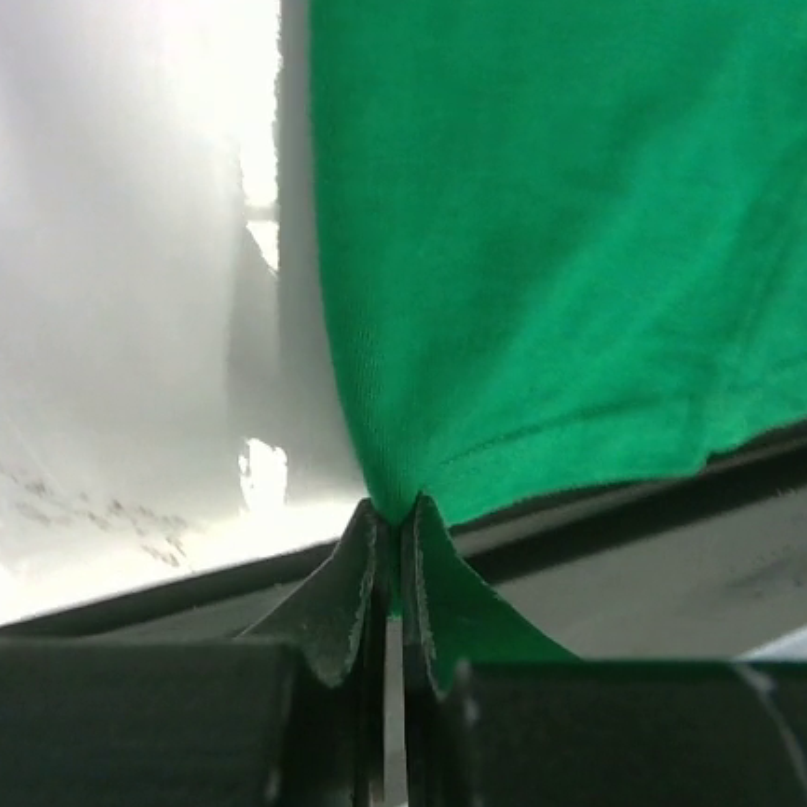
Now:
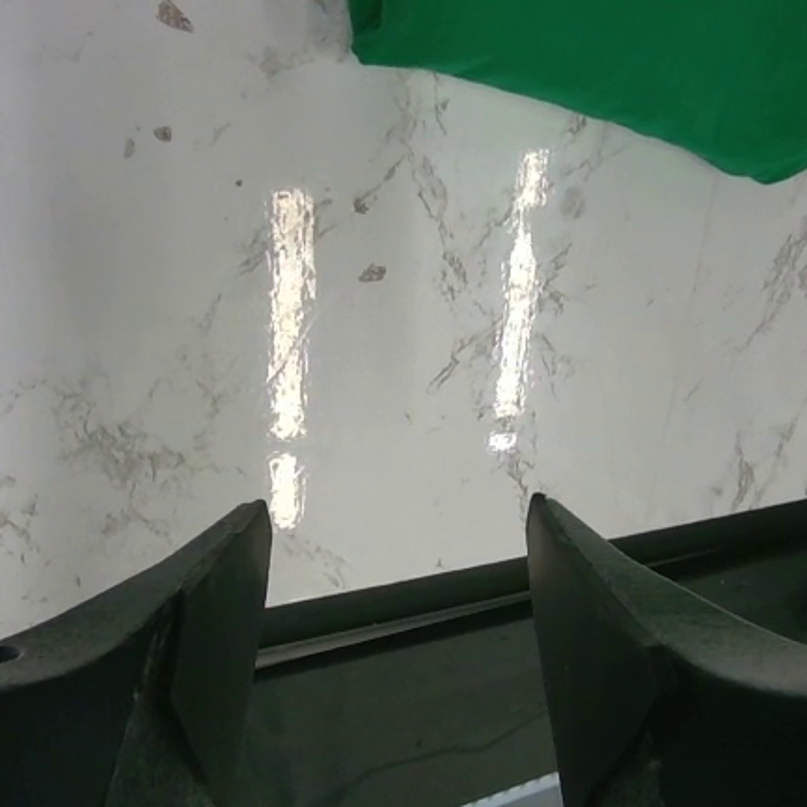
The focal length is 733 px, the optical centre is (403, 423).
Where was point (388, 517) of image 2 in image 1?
[283, 432]
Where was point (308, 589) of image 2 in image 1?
[108, 581]
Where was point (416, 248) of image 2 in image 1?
out of view
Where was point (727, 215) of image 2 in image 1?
out of view
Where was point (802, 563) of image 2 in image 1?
out of view
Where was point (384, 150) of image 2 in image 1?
out of view
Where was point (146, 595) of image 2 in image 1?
on the gripper
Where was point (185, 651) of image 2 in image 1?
on the gripper
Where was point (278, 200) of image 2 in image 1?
out of view
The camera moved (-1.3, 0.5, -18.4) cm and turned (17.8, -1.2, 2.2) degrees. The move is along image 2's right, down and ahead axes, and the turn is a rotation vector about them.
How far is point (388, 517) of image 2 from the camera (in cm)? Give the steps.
In image 1: (283, 432)
Lens distortion: small
Without the rotation = (283, 432) rotated by (-17.8, 1.2, -2.2) degrees = (298, 673)
Shift in y = 673 - 517 = 156 px
Pixels from centre = 673 - 423 = 250 px
Depth = (focal length × move down - pixels from centre × move ahead) / shift = (733 × 0.5 - 250 × (-18.4)) / 156 = (366.5 - (-4600)) / 156 = 4966.5 / 156 = 31.8 cm
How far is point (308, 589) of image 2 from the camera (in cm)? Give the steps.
In image 1: (108, 581)
Lens distortion: small
Without the rotation = (108, 581) rotated by (-17.8, 1.2, -2.2) degrees = (100, 856)
Shift in y = 856 - 589 = 267 px
Pixels from centre = 856 - 423 = 433 px
Depth = (focal length × move down - pixels from centre × move ahead) / shift = (733 × 0.5 - 433 × (-18.4)) / 267 = (366.5 - (-7967.2)) / 267 = 8333.7 / 267 = 31.2 cm
